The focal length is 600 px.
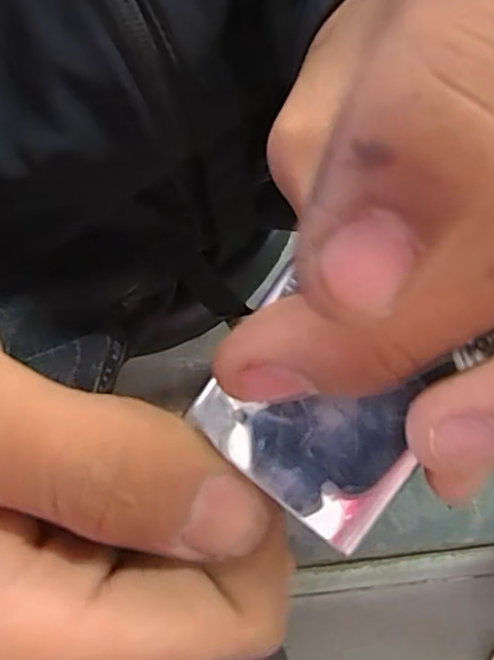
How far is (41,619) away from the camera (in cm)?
8.4

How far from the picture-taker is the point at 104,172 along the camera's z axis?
212 mm

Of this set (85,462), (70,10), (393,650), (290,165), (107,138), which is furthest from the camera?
(393,650)

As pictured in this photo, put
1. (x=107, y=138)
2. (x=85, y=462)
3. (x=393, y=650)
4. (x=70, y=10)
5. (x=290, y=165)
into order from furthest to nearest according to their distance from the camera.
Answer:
(x=393, y=650) > (x=107, y=138) > (x=70, y=10) > (x=290, y=165) > (x=85, y=462)

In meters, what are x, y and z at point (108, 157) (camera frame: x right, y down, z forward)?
(-0.047, -0.058, 0.209)

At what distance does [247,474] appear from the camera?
3.72 inches

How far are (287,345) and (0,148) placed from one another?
0.149 metres

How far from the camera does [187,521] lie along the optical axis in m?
0.093

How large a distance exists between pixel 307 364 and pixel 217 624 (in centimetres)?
4.7

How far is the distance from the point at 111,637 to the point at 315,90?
0.340 feet

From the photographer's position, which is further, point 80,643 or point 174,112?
point 174,112

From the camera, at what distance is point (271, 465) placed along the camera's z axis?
0.306 feet

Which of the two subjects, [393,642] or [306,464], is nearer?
[306,464]

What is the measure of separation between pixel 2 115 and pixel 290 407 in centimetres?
14.6

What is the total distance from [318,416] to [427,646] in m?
0.560

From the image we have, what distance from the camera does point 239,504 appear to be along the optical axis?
0.095 m

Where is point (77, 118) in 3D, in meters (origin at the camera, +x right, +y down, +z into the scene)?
(-0.054, -0.067, 0.196)

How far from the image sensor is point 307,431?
9.2 cm

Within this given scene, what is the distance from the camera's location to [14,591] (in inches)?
3.30

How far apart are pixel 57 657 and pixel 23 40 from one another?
168 mm

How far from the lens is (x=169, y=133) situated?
21.3 centimetres

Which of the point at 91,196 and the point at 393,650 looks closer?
the point at 91,196

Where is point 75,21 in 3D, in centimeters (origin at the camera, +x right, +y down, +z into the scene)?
(-5.1, -9.2, 18.6)
